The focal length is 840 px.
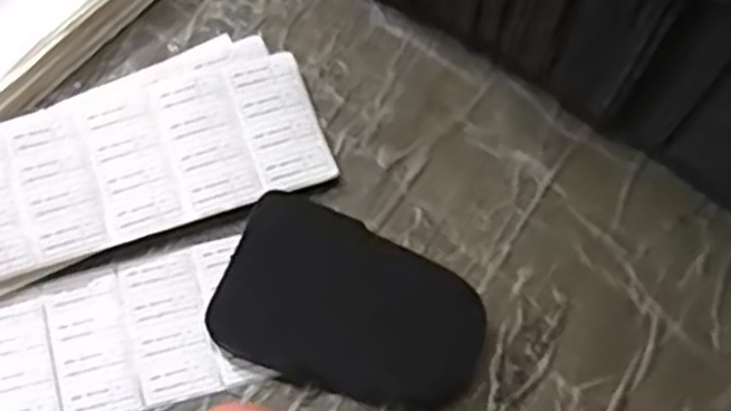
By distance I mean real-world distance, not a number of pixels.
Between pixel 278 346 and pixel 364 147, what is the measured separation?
0.427 ft

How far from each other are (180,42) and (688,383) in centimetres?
34.2

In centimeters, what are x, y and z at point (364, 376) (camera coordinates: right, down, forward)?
(-0.2, 9.0, 43.8)

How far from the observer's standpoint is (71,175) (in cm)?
45.5

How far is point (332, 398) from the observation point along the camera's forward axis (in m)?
0.433

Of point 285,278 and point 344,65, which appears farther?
point 344,65

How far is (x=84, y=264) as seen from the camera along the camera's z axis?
44.8cm

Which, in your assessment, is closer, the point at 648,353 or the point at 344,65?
the point at 648,353

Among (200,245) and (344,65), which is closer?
(200,245)

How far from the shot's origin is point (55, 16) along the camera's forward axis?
488mm

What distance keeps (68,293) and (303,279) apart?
0.423 feet

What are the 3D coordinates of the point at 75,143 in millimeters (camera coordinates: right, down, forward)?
(-163, -35, 463)

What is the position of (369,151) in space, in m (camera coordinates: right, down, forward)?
(0.000, -0.029, 0.496)

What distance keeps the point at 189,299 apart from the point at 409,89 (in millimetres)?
179

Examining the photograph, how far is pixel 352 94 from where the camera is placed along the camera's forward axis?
0.509 m

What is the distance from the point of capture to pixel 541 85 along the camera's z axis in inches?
20.25

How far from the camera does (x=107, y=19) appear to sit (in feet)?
1.663

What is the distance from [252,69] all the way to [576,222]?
0.200 metres

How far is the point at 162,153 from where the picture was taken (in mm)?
466

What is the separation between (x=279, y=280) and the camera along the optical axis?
0.442 metres

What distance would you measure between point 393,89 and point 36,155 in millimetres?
208
